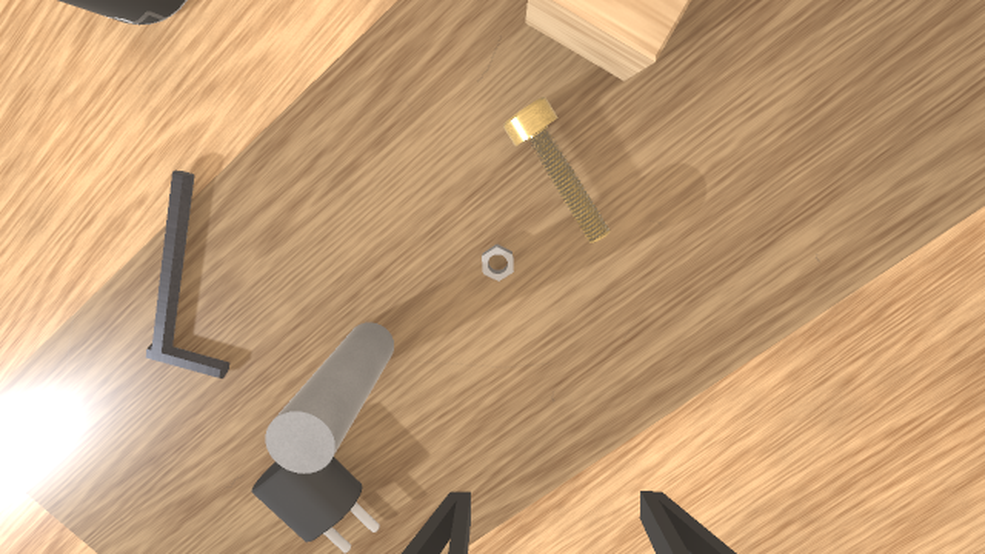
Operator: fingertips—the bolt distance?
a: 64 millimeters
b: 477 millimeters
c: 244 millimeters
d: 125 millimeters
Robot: d
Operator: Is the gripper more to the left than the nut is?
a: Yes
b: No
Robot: b
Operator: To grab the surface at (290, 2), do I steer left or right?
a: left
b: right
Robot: a
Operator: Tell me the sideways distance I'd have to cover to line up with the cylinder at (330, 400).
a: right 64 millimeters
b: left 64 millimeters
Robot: b
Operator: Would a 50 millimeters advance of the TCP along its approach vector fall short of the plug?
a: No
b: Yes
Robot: b
